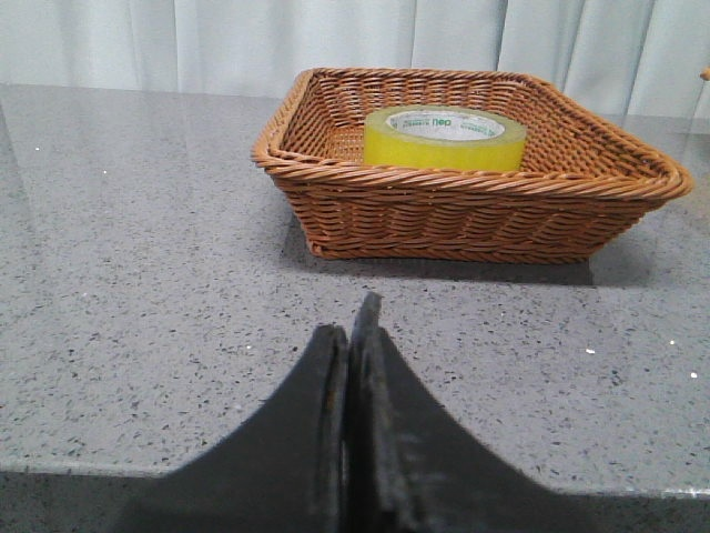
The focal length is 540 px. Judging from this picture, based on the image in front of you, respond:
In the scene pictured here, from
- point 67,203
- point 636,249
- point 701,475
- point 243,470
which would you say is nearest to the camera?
point 243,470

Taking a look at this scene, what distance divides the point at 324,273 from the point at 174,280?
0.083m

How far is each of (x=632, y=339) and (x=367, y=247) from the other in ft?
0.480

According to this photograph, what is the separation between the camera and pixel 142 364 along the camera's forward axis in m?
0.237

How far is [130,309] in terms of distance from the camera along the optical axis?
0.898 ft

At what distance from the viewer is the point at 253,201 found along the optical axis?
0.412 metres

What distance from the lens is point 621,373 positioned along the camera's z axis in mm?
245

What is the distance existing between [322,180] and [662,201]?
179mm

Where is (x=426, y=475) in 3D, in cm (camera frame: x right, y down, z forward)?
(0.8, 2.8, 6.5)

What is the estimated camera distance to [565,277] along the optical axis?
325 millimetres

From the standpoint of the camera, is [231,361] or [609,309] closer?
[231,361]

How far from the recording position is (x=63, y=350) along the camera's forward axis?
243mm

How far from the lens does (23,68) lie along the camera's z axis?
0.754 metres

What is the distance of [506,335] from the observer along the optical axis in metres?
0.267

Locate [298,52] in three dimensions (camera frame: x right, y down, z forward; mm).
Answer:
(-78, -258, 746)

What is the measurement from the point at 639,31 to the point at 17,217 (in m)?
0.752

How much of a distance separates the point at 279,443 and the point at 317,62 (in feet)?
2.414

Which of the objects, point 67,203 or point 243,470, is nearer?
point 243,470

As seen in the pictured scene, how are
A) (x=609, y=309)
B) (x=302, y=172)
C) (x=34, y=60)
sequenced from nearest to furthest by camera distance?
1. (x=302, y=172)
2. (x=609, y=309)
3. (x=34, y=60)

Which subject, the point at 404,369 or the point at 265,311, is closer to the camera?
the point at 404,369

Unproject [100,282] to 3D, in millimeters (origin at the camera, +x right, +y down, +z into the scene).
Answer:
(-138, 22, 295)

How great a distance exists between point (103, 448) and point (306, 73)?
17.16 inches

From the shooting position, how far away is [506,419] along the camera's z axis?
0.216 m
